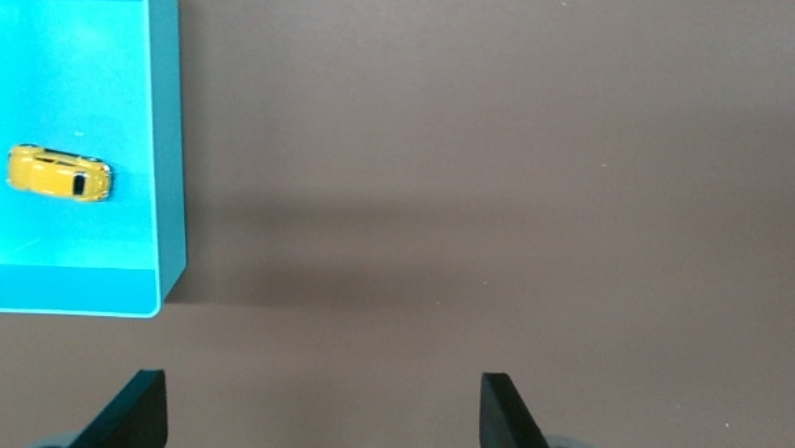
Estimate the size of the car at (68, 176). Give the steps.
True size ≈ 10.4 cm
Opposite edges: (9, 163), (111, 186)
Apparent size = √((111 − 9)² + (186 − 163)²) = 105 px
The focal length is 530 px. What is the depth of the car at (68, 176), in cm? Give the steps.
Depth = focal length × true size ÷ apparent size = 530 × 10.4 ÷ 105 = 52.5 cm
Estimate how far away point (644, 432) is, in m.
0.637
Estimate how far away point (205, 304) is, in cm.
61.0
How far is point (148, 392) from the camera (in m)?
0.138
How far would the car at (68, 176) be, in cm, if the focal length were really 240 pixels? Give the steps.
Depth = focal length × true size ÷ apparent size = 240 × 10.4 ÷ 105 = 23.8 cm
